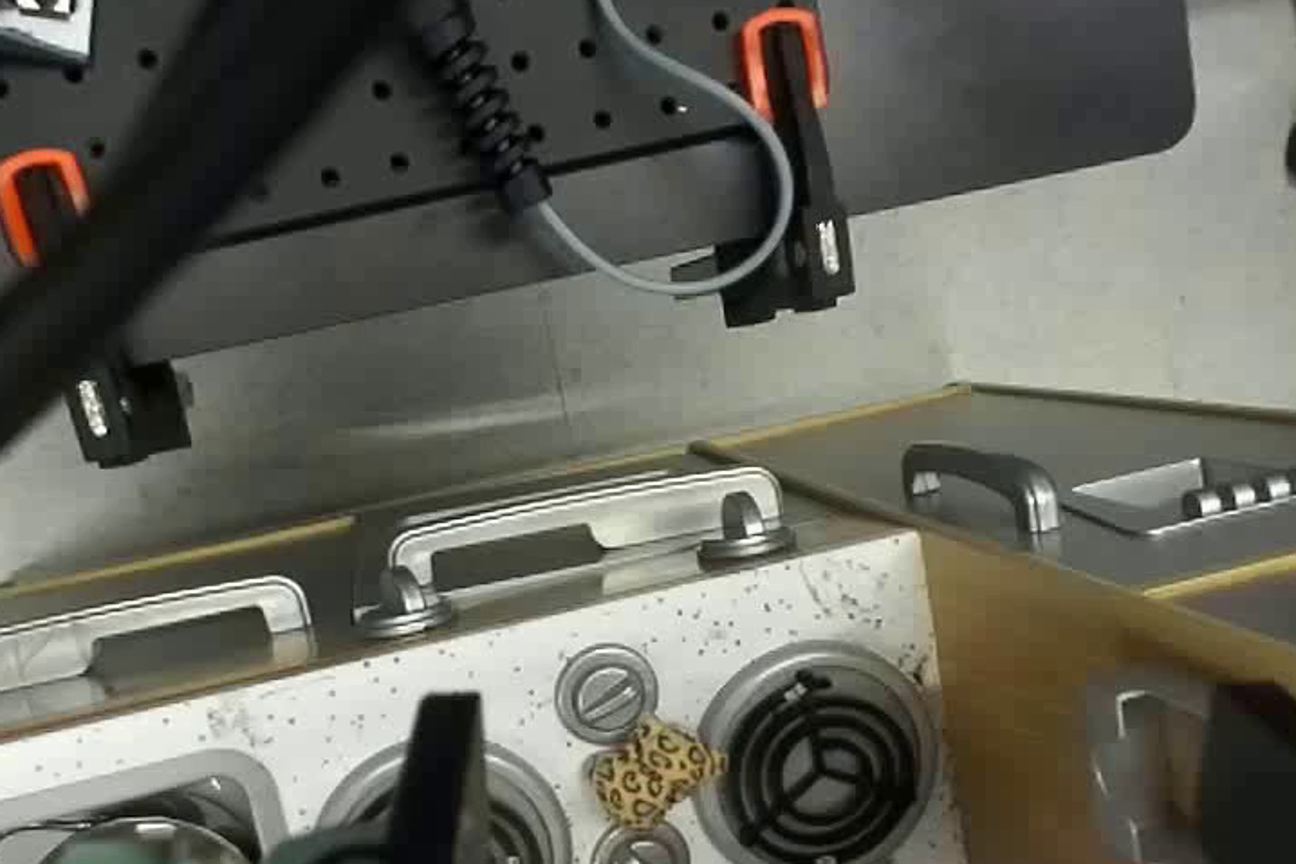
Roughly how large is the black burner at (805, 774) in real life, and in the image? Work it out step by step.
Real size: about 9.9 cm
Edge pixels: (734, 734), (897, 827)
Size in pixels = sqrt((897 - 734)^2 + (827 - 734)^2) = 188 px
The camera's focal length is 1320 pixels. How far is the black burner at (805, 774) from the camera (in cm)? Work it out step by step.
Distance = focal length * real size / size in pixels = 1320 * 9.9 / 188 = 69.5 cm
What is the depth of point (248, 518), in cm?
119.8
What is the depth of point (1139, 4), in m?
0.641
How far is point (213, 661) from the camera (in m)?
0.730
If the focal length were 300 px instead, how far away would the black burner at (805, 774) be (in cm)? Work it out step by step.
Distance = focal length * real size / size in pixels = 300 * 9.9 / 188 = 15.8 cm
